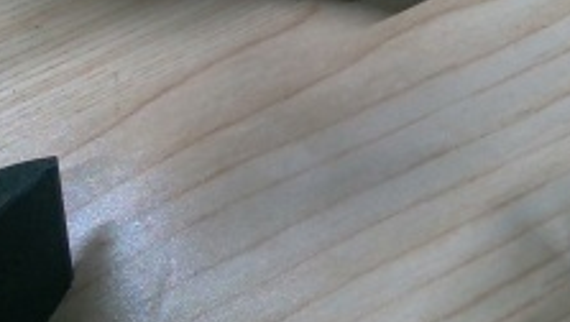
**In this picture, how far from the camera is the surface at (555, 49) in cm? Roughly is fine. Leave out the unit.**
11

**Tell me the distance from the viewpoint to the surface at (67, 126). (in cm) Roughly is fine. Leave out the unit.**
10

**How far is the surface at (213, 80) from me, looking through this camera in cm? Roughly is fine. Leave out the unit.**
10

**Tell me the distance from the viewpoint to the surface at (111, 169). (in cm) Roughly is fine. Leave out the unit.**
9

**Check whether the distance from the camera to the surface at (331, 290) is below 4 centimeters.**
no

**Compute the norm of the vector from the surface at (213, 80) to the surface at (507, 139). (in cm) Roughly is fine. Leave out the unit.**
5

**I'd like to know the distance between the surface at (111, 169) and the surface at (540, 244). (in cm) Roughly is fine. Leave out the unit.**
7

